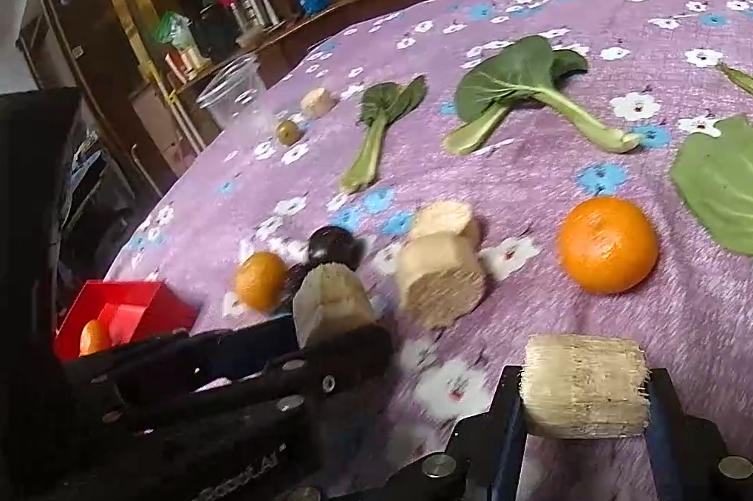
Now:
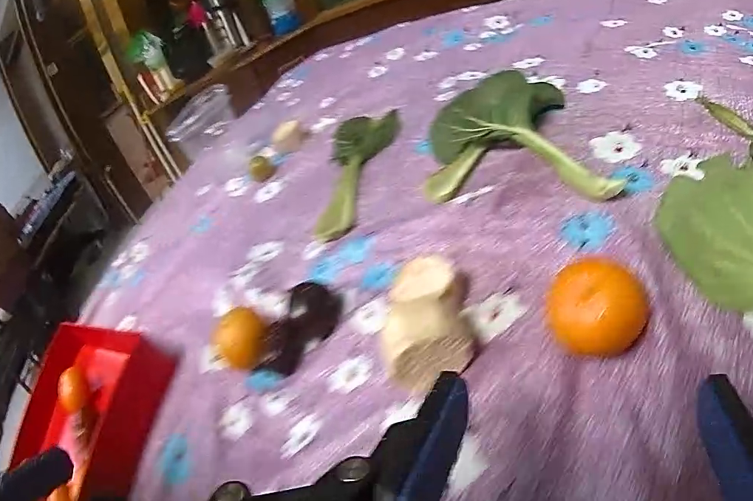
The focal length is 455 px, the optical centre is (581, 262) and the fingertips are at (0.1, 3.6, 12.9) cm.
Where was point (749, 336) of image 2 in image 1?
out of view
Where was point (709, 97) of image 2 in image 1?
[729, 64]
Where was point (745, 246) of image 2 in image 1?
out of view
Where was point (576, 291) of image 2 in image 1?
[587, 229]
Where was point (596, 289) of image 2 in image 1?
[606, 227]
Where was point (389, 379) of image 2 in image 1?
[403, 310]
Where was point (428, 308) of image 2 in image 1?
[443, 242]
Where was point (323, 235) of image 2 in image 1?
[347, 188]
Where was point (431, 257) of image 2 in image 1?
[450, 202]
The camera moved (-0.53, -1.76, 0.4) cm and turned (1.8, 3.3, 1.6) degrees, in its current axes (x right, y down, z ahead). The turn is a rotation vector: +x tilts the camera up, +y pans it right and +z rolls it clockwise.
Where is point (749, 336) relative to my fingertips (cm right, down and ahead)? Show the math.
Same point in image 1: out of view, so can't triangulate
Depth ≈ 16.0 cm
Right of the camera ≈ 6.3 cm
Down from the camera ≈ 2.8 cm
Offset = (right, down, depth) - fingertips = (6.3, 2.8, 16.0) - (0.1, 3.6, 12.9) = (6.2, -0.8, 3.1) cm
Is that point where the fingertips would close? no
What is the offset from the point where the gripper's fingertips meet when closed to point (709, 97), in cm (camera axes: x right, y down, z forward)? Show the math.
Same point in image 1: (729, 64)
Lens distortion: too large to triangulate
Depth ≈ 28.1 cm
Right of the camera ≈ 8.6 cm
Down from the camera ≈ -11.0 cm
Offset = (right, down, depth) - fingertips = (8.6, -11.0, 28.1) - (0.1, 3.6, 12.9) = (8.5, -14.6, 15.2) cm
Is that point where the fingertips would close? no
